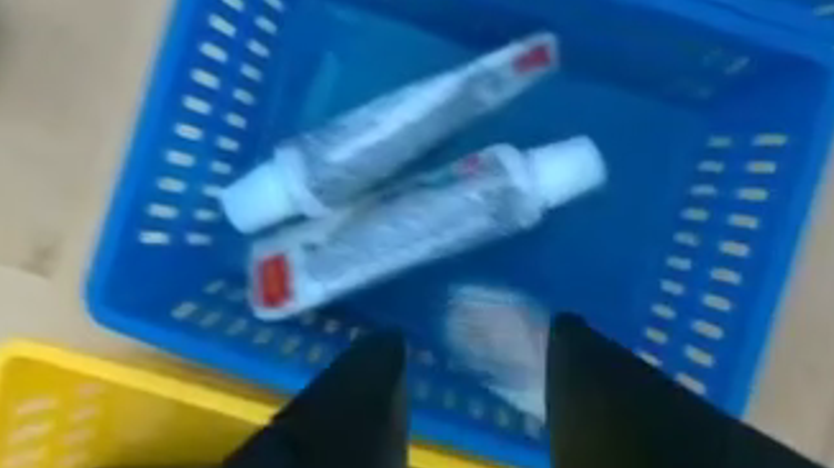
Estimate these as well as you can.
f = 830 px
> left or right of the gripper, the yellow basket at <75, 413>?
left
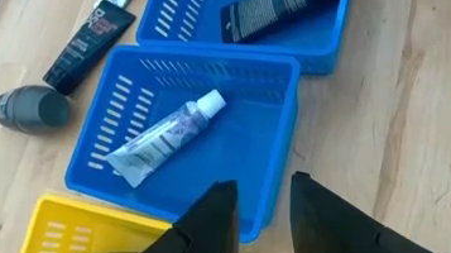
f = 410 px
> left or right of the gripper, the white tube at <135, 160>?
left
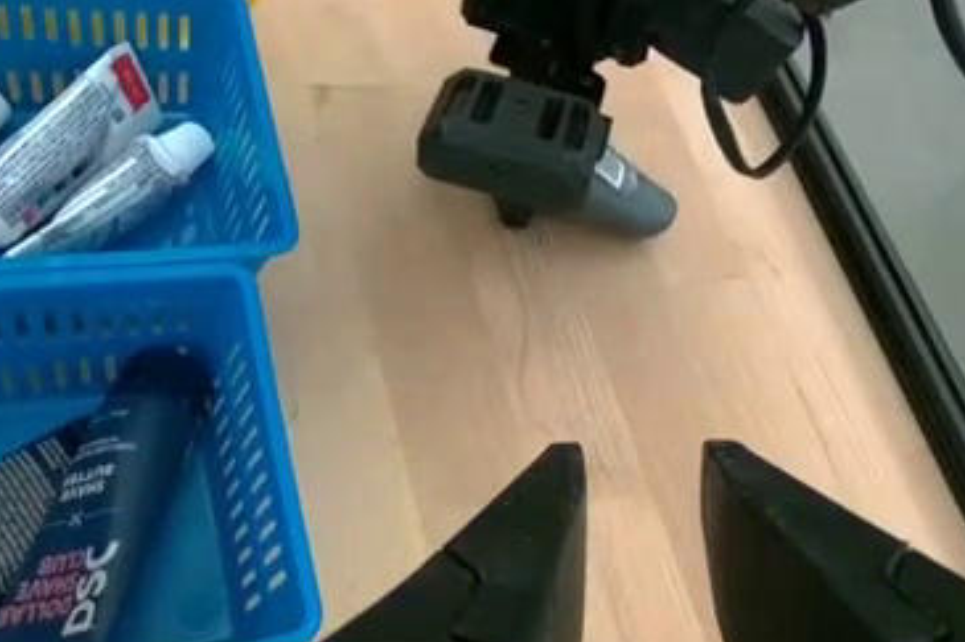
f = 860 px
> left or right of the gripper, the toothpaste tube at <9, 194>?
left
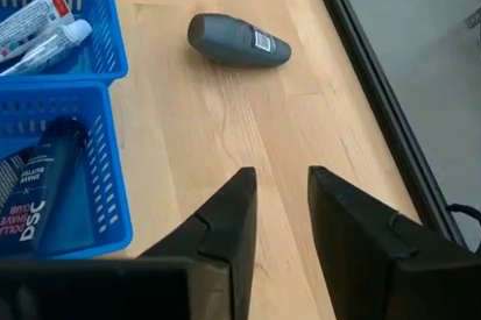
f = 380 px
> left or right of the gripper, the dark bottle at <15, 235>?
left
